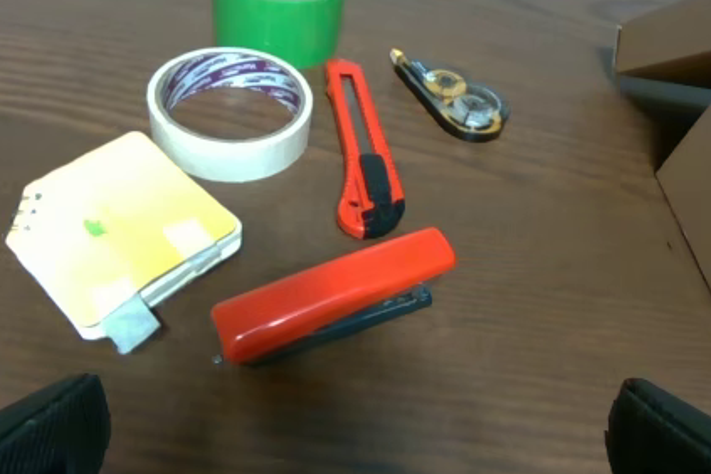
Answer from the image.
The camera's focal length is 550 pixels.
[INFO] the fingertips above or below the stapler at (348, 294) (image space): below
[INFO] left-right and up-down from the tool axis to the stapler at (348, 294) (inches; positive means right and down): (-0.1, 2.5)
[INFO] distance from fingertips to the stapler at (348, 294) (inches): 5.5
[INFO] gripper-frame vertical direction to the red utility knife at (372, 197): down
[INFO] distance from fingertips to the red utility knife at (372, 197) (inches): 7.6
